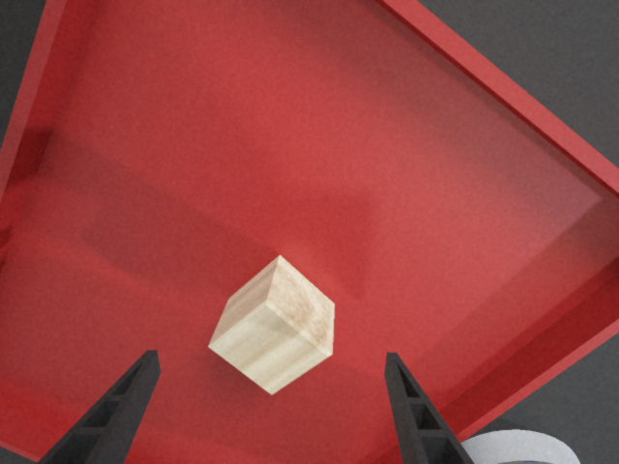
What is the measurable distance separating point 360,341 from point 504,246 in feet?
0.220

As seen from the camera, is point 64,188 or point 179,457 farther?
point 179,457

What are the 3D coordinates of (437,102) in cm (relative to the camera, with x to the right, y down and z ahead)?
(3.9, -3.9, 12.2)

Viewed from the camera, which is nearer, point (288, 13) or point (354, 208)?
point (288, 13)

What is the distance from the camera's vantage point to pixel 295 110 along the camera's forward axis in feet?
0.416

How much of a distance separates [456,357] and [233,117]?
5.03 inches

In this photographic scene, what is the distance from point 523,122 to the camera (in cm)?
12.3

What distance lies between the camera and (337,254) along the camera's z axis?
14.9cm

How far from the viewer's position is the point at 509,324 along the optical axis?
15.6 centimetres

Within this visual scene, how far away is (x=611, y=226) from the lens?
5.33 inches

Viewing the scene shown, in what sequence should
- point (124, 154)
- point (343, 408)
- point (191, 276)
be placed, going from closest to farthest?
point (124, 154), point (191, 276), point (343, 408)

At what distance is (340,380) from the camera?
0.177m

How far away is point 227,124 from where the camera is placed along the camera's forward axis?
0.428 ft

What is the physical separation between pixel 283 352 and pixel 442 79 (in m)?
0.098

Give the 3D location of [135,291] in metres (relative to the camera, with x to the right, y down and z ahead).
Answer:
(-0.071, 0.024, 0.164)

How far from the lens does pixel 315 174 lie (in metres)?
0.136

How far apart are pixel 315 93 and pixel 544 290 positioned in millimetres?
109

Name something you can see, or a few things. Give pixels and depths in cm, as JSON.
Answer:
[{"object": "block", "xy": [276, 327], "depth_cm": 12.8}, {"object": "tray", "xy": [308, 173], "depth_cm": 13.6}]
